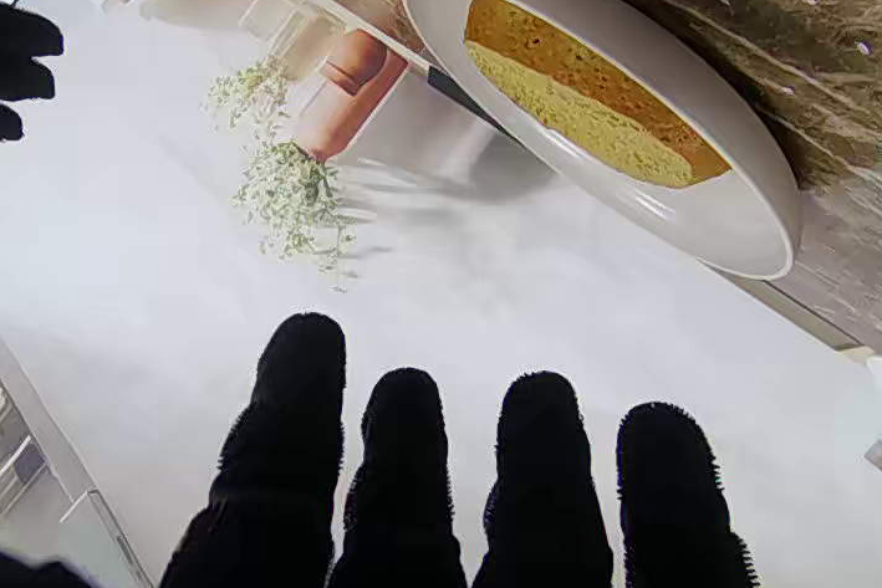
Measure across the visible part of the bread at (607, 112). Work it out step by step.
Physical size: about 14.5 cm
Edge pixels: (467, 24), (710, 177)
Size in the image = sqrt((710 - 467)^2 + (177 - 24)^2) = 287 px
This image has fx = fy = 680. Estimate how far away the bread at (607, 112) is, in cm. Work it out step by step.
Distance from the camera = focal length * physical size / size in the image = 680 * 14.5 / 287 = 34.4 cm
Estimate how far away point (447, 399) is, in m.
0.693
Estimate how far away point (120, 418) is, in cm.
80.8
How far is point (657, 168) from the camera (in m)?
0.338
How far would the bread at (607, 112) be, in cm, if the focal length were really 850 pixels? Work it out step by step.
Distance from the camera = focal length * physical size / size in the image = 850 * 14.5 / 287 = 42.9 cm
